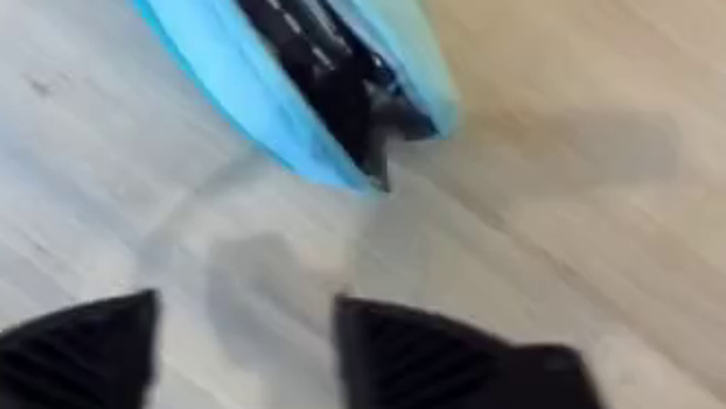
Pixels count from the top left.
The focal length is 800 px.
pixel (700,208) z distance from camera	38.3 cm
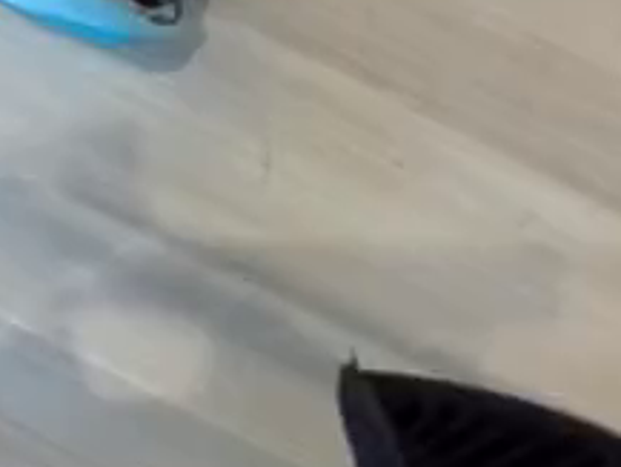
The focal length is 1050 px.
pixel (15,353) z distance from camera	40.0 cm
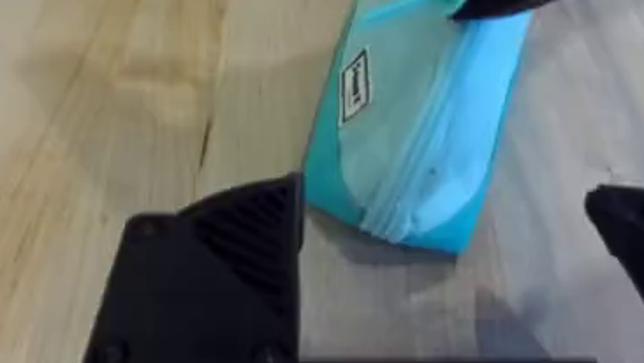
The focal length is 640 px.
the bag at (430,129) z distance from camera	22.7 cm
